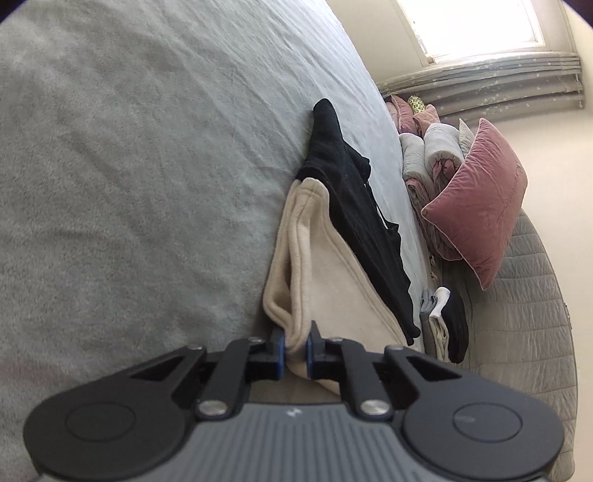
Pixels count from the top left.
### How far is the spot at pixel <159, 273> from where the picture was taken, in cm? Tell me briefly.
The depth of the spot at pixel <159, 273> is 9.9 centimeters.

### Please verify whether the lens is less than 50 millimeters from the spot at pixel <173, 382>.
No.

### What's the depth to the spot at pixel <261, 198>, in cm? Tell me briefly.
The z-distance from the camera to the spot at pixel <261, 198> is 16.7 centimeters.

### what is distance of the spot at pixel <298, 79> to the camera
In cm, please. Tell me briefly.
From the lens, the spot at pixel <298, 79> is about 27.1 centimeters away.

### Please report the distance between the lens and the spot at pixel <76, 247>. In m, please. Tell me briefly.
The spot at pixel <76, 247> appears at a camera distance of 0.070 meters.

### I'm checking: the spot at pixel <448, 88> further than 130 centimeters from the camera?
Yes.

